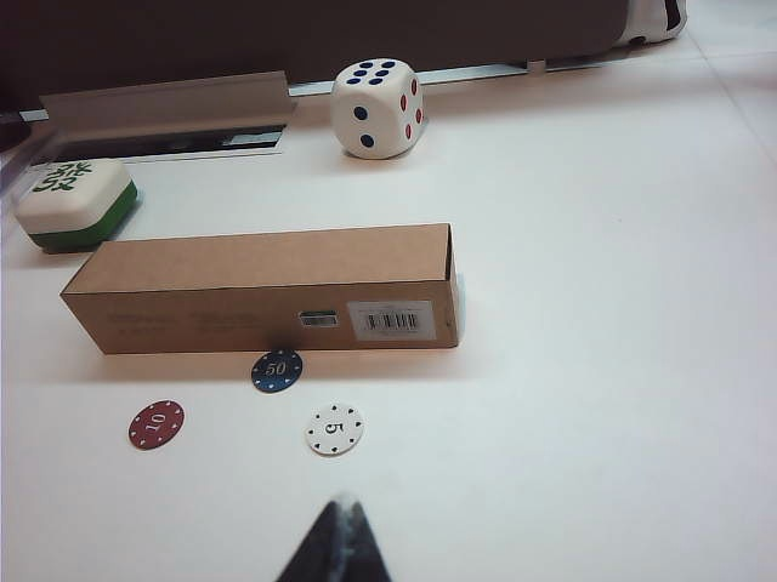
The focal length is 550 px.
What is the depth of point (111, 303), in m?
0.41
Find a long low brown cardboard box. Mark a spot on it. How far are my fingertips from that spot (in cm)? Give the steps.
Where the fingertips would meet: at (343, 504), depth ~ 9.6 cm
Long low brown cardboard box: at (261, 292), depth ~ 38.9 cm
Ahead = object depth - fingertip depth = 38.9 - 9.6 = 29.3 cm
Right of the fingertips ~ -8.5 cm
Down from the fingertips ~ -3.5 cm
Total distance = sqrt(ahead**2 + right**2 + down**2) = sqrt(29.3**2 + (-8.5)**2 + (-3.5)**2) = 30.7 cm
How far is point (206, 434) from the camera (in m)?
0.38
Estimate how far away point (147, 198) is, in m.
0.64
